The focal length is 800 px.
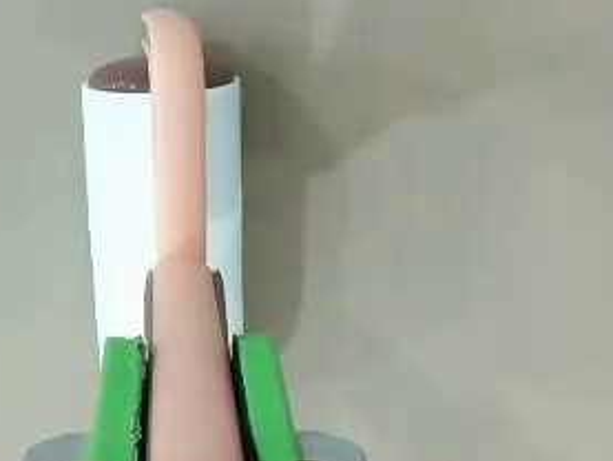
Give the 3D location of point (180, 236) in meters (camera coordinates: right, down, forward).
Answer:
(-0.025, 0.001, 0.162)

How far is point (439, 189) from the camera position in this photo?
0.766 feet

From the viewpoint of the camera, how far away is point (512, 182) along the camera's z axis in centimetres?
22.8

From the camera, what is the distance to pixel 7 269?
0.28m

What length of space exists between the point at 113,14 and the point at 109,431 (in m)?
0.16

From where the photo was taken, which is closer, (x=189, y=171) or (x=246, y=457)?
(x=246, y=457)

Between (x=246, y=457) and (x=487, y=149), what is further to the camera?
(x=487, y=149)

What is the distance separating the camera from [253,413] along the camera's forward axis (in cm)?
12.3

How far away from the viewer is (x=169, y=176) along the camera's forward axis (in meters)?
0.16

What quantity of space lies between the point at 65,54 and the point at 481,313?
0.510ft

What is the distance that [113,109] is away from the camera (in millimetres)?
190

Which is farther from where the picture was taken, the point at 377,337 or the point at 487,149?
the point at 377,337

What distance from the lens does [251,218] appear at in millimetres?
251

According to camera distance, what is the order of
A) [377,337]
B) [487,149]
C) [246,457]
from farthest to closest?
[377,337], [487,149], [246,457]

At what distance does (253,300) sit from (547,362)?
9.6 cm

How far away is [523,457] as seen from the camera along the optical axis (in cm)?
25.6

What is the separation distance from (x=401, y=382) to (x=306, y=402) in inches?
1.33

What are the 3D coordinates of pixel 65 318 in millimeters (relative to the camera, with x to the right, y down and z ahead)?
(-87, 33, 284)

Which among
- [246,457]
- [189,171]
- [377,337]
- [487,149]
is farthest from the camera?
[377,337]

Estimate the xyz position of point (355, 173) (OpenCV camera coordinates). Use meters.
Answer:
(0.015, -0.017, 0.238)

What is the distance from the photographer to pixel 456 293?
0.797 feet

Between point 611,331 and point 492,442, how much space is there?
55 mm

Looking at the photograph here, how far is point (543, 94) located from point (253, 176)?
90 millimetres
